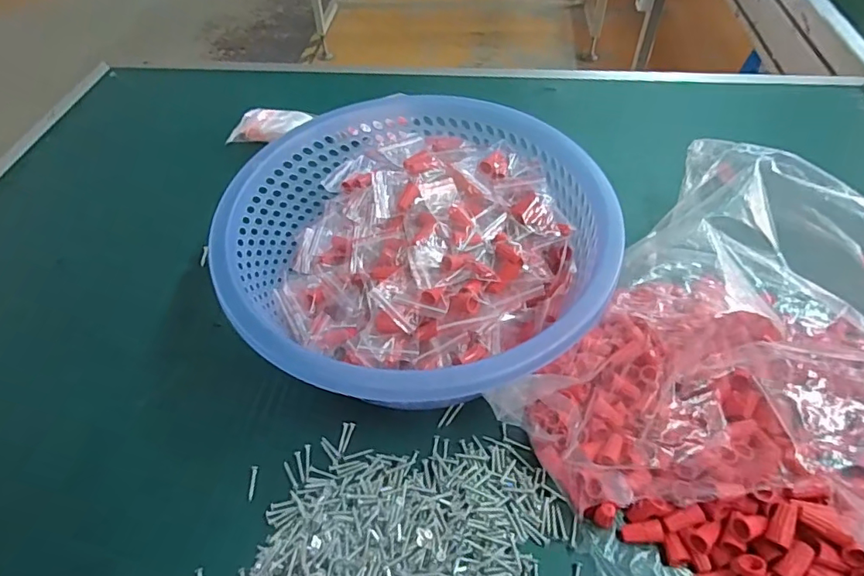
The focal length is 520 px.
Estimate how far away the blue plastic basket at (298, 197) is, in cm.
40.8
